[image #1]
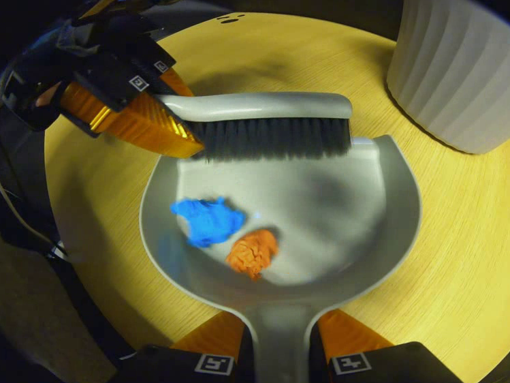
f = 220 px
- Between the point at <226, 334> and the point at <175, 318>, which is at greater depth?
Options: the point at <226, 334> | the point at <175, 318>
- the point at <175, 318>
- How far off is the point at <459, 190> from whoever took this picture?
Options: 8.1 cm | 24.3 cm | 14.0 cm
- 14.0 cm
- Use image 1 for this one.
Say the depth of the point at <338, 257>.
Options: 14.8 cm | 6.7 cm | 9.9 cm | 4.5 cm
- 14.8 cm
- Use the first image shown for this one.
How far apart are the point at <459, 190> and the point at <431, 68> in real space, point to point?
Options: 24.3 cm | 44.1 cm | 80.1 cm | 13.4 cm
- 13.4 cm
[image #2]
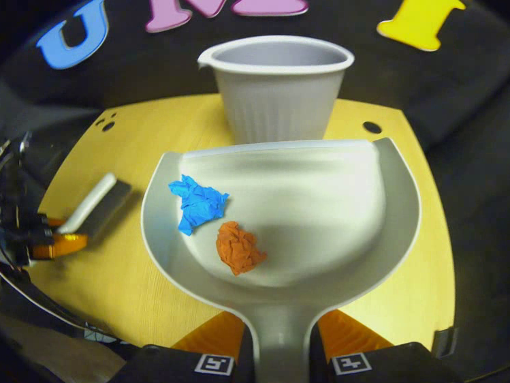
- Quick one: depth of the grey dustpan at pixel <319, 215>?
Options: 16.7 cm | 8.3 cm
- 16.7 cm
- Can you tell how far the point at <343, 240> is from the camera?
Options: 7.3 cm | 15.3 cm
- 15.3 cm
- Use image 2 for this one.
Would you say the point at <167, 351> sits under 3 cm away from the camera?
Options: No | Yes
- No
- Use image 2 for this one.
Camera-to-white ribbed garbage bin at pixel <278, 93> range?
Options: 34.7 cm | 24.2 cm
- 24.2 cm
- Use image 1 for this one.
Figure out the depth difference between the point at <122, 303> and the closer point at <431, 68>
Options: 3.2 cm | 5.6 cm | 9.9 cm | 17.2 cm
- 5.6 cm
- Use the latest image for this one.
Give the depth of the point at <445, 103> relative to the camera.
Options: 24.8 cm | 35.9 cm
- 35.9 cm
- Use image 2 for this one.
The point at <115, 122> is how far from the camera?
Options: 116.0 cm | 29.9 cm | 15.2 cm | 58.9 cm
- 58.9 cm
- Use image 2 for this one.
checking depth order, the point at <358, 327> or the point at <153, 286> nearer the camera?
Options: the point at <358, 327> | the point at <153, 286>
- the point at <358, 327>
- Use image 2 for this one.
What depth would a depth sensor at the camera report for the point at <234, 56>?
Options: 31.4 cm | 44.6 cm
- 31.4 cm
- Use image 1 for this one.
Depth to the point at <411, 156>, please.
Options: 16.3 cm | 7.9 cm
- 16.3 cm
